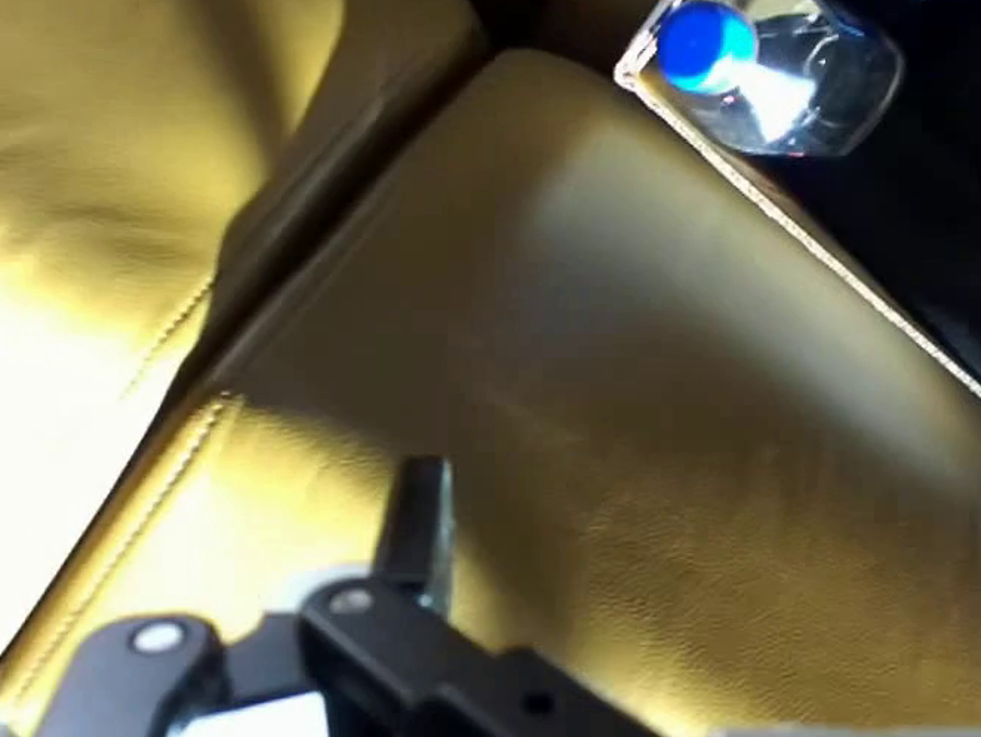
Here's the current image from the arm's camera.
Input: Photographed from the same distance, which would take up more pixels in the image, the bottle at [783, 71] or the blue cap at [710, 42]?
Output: The bottle.
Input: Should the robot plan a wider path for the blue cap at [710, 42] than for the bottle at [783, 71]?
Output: No.
